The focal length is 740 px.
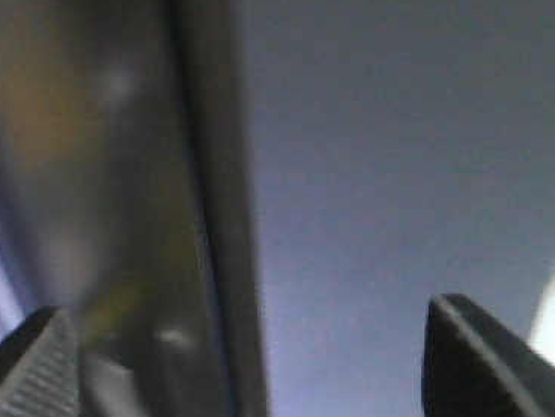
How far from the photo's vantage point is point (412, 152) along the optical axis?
675mm

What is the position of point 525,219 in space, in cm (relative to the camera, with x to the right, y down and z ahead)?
(22.6, 0.9, 69.5)

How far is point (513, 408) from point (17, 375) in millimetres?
60

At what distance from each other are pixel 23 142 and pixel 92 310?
0.280 metres

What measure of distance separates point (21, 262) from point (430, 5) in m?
0.766

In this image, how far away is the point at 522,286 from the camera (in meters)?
0.736

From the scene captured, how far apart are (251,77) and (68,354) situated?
36.0 cm

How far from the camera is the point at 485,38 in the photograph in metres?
0.598

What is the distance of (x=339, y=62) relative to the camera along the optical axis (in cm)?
51.1

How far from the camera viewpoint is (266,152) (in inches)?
19.74

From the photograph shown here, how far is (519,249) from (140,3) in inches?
17.14

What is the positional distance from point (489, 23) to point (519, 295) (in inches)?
11.20

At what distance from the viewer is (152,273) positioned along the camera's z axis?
0.734 m

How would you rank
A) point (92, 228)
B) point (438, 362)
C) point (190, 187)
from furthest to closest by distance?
1. point (92, 228)
2. point (190, 187)
3. point (438, 362)

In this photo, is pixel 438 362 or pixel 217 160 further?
pixel 217 160

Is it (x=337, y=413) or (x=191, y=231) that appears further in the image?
(x=337, y=413)

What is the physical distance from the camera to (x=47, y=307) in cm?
12.8

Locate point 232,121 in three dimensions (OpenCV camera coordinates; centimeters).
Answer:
(-3.0, -5.7, 48.3)

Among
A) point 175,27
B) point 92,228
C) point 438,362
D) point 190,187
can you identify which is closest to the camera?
point 438,362

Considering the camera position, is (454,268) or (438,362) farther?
(454,268)

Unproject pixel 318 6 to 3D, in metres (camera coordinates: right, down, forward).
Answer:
(0.025, -0.127, 0.462)

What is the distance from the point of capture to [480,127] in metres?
0.614

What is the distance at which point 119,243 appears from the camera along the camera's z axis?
0.755 metres
